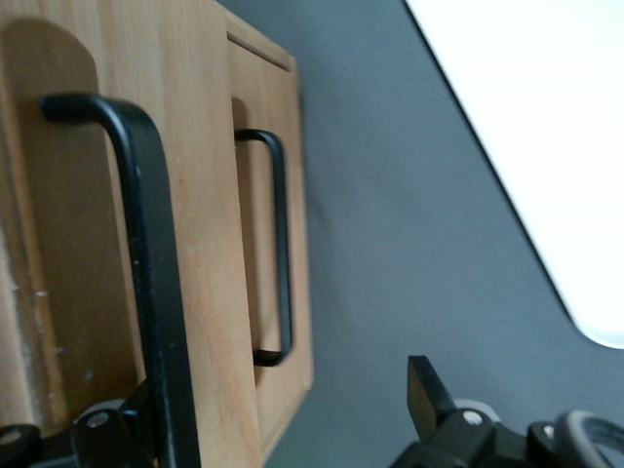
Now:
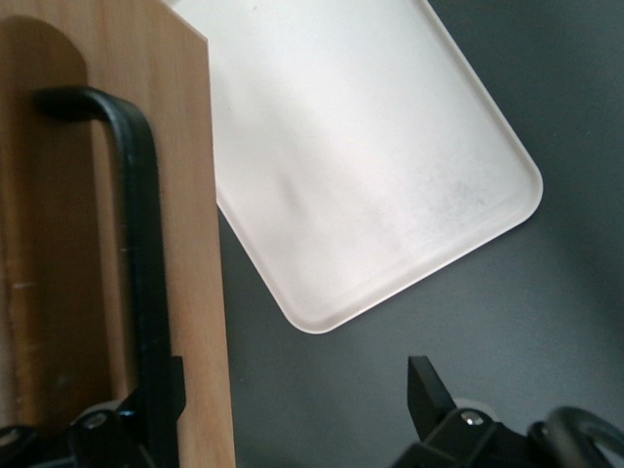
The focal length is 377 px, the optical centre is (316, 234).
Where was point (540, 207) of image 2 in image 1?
out of view
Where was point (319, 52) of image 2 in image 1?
out of view
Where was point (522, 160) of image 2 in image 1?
out of view
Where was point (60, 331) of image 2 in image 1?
moved
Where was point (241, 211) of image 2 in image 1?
[527, 190]
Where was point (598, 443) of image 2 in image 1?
on the gripper
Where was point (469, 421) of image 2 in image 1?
on the gripper
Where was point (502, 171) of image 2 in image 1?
out of view
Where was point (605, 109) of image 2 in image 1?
out of view
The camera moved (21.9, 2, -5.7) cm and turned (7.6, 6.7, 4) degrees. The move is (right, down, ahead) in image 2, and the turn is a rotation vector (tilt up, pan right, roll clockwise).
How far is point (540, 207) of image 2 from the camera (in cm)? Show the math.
Match in image 1: out of view, so can't triangulate
Depth by eye ~ 33.9 cm
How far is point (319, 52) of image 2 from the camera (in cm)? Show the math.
Match in image 1: out of view, so can't triangulate
Depth by eye ~ 36.8 cm
